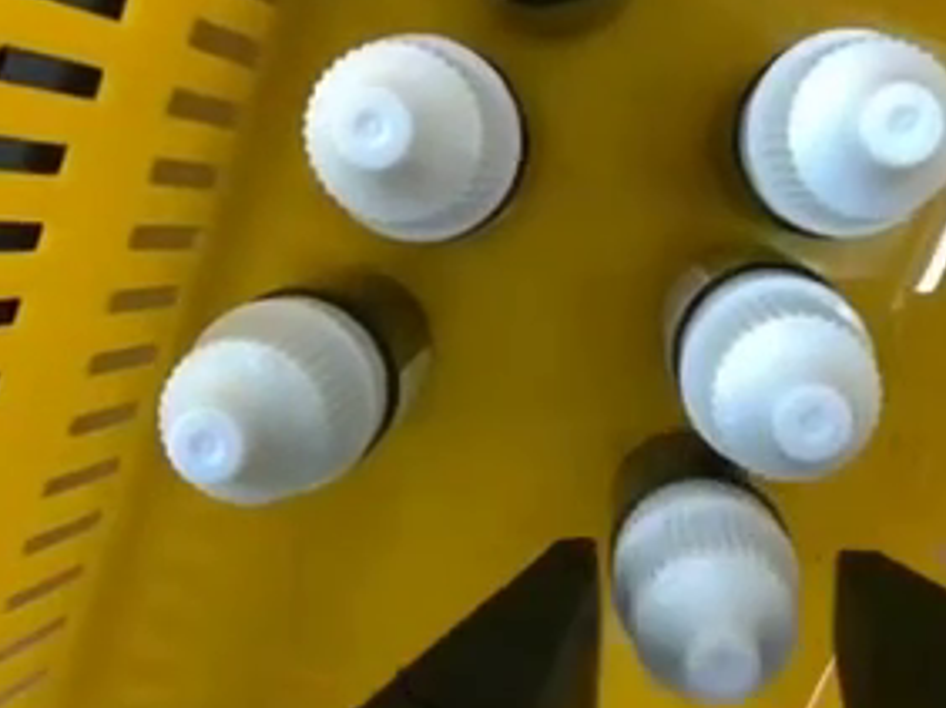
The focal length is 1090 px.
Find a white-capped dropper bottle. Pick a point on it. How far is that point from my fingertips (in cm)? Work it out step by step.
Where the fingertips would meet: at (720, 589), depth ~ 11.0 cm
White-capped dropper bottle: at (853, 125), depth ~ 8.5 cm
Forward = object depth - fingertip depth = 8.5 - 11.0 = -2.5 cm
Right of the fingertips ~ 0.8 cm
Down from the fingertips ~ -4.1 cm
Distance = sqrt(forward**2 + right**2 + down**2) = sqrt((-2.5)**2 + 0.8**2 + (-4.1)**2) = 4.9 cm
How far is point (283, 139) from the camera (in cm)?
12.3
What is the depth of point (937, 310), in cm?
12.9
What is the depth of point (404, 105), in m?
0.084
